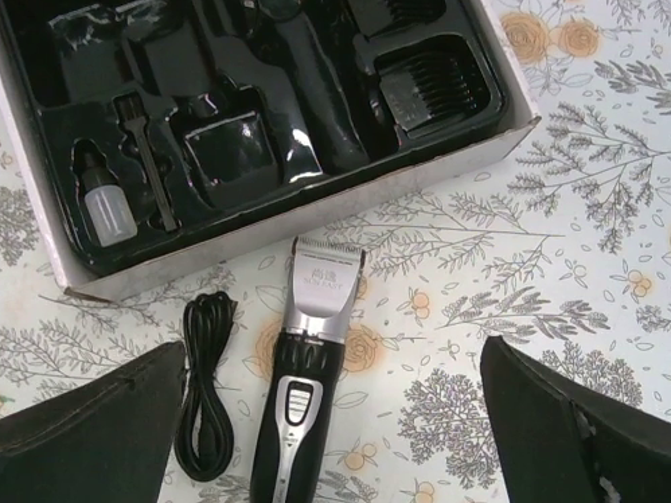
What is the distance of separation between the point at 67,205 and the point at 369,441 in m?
0.219

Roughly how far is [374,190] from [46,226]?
175 millimetres

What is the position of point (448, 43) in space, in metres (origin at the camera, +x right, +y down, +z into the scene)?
(0.066, -0.120, 0.314)

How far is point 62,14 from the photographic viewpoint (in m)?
0.322

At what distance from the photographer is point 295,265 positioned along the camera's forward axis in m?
0.307

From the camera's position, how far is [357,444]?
1.034 feet

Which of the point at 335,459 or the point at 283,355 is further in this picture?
the point at 335,459

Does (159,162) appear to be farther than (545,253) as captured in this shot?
No

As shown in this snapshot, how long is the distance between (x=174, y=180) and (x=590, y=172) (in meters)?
0.266

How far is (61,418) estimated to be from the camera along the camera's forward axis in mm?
87

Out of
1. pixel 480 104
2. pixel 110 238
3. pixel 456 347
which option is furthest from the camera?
pixel 456 347

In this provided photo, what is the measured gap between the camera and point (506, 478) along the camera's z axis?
126 millimetres

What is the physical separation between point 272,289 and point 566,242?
0.633 feet

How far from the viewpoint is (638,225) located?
347 mm

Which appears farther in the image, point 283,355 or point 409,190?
point 409,190

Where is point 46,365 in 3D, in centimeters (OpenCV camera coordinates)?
(-17.8, 7.0, 31.9)

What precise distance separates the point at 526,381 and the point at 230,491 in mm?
249

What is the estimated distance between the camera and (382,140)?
0.986ft

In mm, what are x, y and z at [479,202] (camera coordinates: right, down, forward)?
(94, -32, 347)

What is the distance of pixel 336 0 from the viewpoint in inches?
12.56

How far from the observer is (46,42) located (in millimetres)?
309

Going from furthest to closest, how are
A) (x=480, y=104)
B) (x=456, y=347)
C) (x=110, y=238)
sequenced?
1. (x=456, y=347)
2. (x=480, y=104)
3. (x=110, y=238)

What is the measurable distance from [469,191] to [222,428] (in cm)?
21.4
